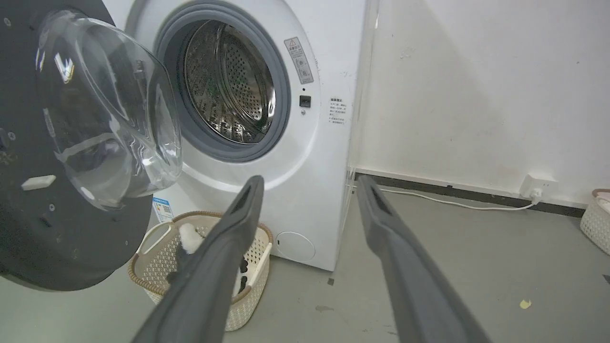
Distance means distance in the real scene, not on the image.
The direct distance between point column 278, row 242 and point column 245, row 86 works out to 53.6 centimeters.
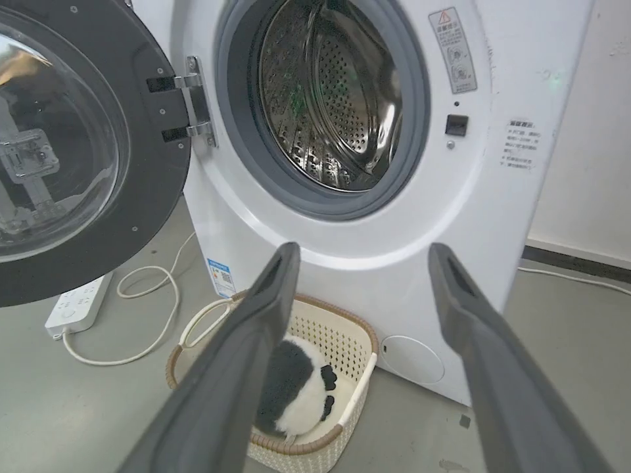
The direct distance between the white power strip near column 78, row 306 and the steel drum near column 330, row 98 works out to 78.6 centimeters.
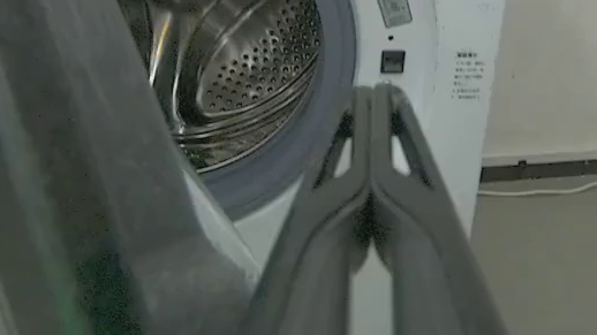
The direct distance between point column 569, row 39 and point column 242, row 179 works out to 84.8 centimeters.
